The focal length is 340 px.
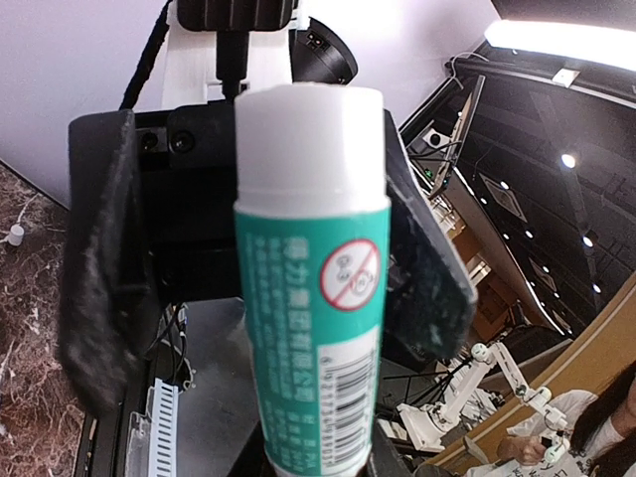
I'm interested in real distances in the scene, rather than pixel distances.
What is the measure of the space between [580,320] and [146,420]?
20.242 ft

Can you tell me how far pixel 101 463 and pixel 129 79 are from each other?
608 mm

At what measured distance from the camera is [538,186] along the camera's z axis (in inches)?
145.73

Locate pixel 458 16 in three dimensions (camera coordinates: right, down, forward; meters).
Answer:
(0.320, -0.479, 0.575)

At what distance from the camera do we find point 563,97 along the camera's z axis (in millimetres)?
373

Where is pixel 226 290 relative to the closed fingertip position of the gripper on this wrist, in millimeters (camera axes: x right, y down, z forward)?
(-33, -35, 30)

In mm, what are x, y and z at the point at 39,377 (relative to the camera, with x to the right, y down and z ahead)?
(-321, 163, 294)

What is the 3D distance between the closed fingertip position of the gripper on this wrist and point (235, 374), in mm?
540

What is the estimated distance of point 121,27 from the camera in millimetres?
470

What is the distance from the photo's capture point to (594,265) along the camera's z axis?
3509 mm

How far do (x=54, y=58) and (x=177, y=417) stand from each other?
2.192 feet

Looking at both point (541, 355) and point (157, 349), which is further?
point (541, 355)

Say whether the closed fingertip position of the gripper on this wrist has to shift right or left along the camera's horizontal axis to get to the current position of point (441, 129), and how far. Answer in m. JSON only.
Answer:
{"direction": "right", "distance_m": 0.285}

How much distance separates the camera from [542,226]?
420.1 cm

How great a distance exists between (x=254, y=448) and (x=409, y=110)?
716 millimetres

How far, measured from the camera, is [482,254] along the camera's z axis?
16.836 ft

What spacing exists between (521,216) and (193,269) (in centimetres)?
564.5

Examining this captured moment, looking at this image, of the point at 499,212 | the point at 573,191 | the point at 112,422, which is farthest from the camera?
the point at 499,212

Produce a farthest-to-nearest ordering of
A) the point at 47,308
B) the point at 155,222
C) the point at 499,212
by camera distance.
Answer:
the point at 499,212 → the point at 47,308 → the point at 155,222

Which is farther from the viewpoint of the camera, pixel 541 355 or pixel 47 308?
pixel 541 355

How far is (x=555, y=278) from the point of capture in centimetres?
471.4

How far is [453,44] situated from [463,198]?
5.230 meters

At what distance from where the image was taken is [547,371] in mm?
1779

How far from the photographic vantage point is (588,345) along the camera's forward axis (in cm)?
162.6

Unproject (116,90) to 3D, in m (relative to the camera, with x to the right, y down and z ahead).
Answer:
(-0.359, -0.278, 0.525)

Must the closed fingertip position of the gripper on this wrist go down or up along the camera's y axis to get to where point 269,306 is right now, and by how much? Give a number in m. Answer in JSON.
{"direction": "up", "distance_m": 0.045}

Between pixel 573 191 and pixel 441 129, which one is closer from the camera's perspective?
pixel 441 129
